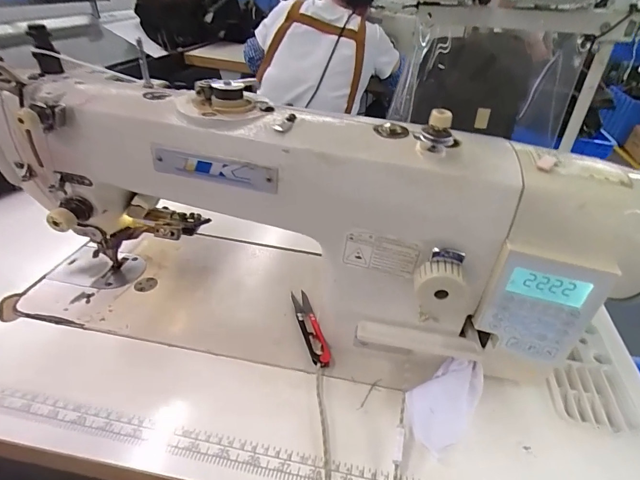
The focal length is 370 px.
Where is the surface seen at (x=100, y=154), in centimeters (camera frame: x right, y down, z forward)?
(-18.0, -7.1, 32.8)

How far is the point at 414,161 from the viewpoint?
26.6 centimetres

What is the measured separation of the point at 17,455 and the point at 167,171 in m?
0.263

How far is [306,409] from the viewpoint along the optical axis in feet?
1.108

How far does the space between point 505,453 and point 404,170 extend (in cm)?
26.0

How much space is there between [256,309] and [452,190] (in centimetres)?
26.8

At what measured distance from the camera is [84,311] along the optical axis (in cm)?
42.2

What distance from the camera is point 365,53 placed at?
1.125 meters

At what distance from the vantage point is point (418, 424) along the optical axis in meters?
0.324

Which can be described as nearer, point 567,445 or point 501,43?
point 567,445

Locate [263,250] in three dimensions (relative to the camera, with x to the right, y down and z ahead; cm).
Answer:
(-7.5, 1.5, 52.0)

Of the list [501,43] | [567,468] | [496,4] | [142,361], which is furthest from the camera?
[501,43]

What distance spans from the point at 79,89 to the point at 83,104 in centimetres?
2.5

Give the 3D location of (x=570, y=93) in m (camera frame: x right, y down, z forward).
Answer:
(0.348, -0.204, 0.481)

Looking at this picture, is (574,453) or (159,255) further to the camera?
(159,255)

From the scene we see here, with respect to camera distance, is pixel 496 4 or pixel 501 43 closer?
pixel 496 4

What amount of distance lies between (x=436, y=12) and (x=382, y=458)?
0.493m

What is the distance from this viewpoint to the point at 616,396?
0.345 metres

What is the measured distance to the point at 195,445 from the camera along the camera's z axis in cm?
31.6

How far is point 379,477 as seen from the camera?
0.962 ft

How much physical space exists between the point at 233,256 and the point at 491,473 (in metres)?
0.373

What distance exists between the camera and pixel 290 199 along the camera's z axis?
30.1cm

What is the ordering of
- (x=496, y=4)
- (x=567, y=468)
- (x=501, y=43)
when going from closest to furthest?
(x=567, y=468) < (x=496, y=4) < (x=501, y=43)
